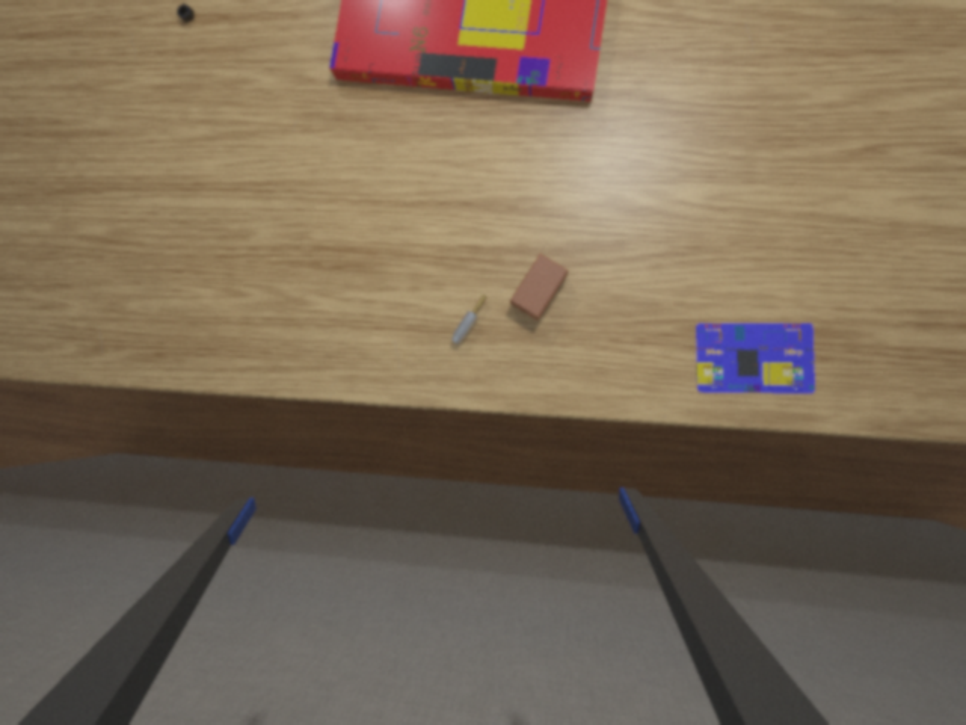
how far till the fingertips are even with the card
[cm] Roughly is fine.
about 23 cm
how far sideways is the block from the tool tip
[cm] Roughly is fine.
right by 7 cm
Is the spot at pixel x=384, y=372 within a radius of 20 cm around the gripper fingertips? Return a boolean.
false
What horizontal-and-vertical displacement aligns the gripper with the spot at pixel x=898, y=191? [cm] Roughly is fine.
right by 34 cm / up by 7 cm
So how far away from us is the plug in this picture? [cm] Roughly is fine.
about 41 cm
